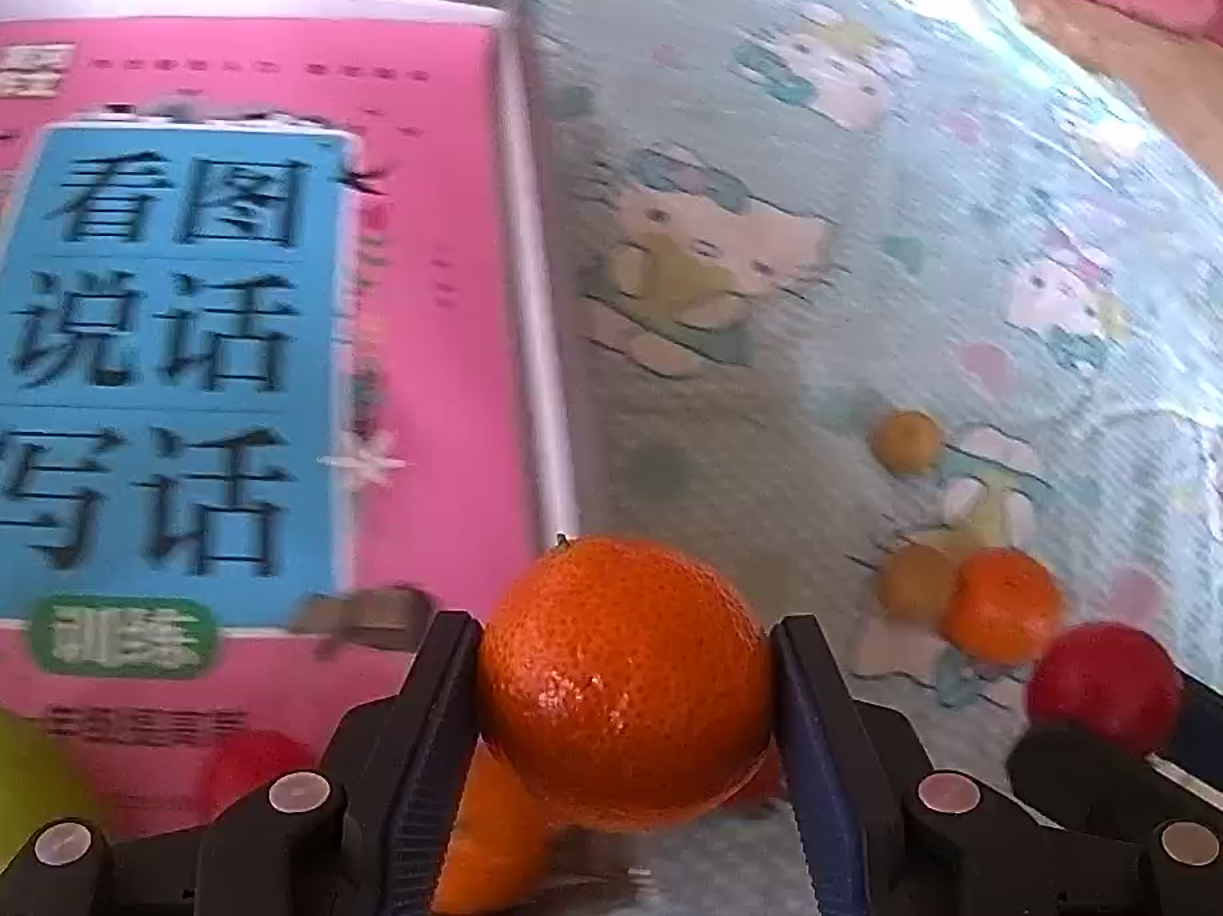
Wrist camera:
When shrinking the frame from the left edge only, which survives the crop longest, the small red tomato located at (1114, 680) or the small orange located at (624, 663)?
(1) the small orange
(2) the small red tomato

2

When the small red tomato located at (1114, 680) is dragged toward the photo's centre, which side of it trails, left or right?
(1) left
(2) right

2

